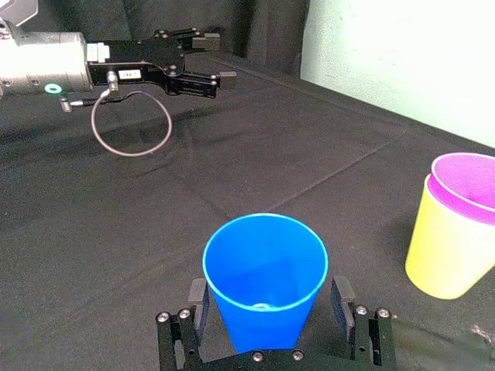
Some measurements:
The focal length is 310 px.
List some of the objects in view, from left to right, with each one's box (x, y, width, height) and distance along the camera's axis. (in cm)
blue plastic cup: [203, 213, 126, 140]; 20.6 cm
yellow plastic cup: [405, 175, 90, 124]; 19.4 cm
purple plastic cup: [428, 152, 67, 73]; 21.6 cm

